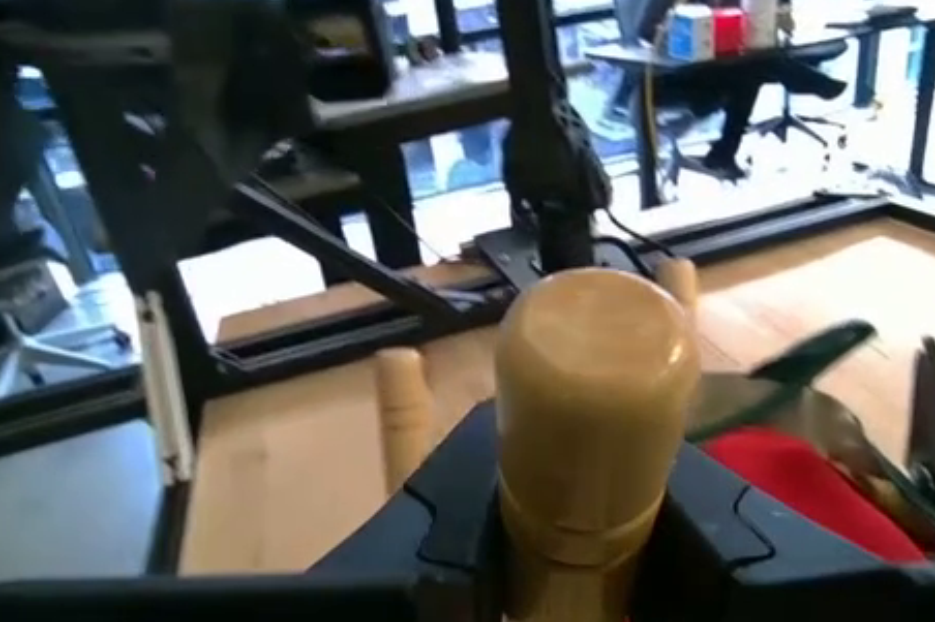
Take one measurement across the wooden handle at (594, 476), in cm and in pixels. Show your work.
True size ≈ 1.7 cm
Endpoints: (501, 476), (667, 476)
Size in the image = 667 − 501 = 166 px
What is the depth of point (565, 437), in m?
0.060
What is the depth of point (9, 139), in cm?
22.0
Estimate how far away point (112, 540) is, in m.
0.447
